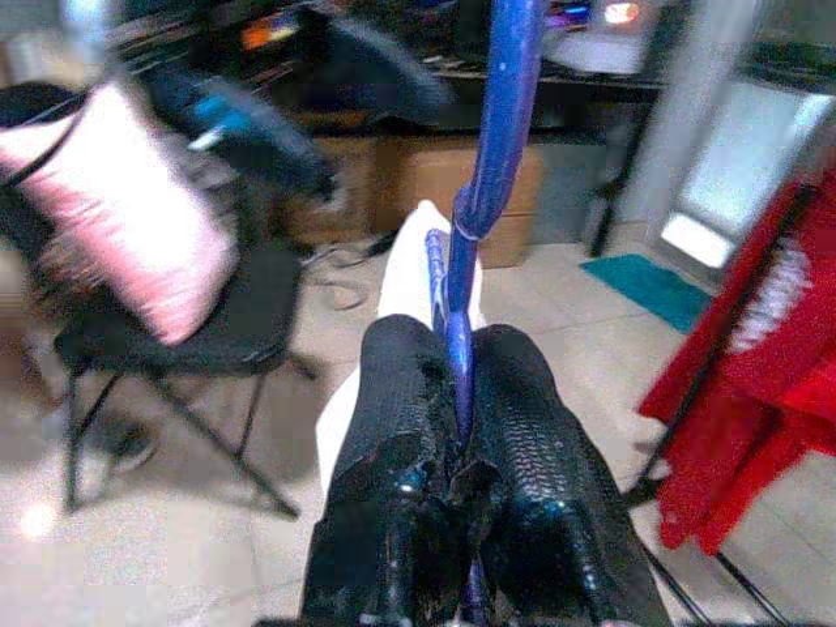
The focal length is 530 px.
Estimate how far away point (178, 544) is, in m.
0.962
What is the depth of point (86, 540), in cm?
95.3
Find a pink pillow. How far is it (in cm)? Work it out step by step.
Pixel: (109, 188)
Endpoints: (91, 259), (178, 180)
Span in the image = sqrt((178 - 91)^2 + (259 - 180)^2) = 118 px
Real span ≈ 18.5 cm
Distance from the camera = focal length * real span / span in the image = 530 * 18.5 / 118 = 83.1 cm
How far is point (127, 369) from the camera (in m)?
0.861
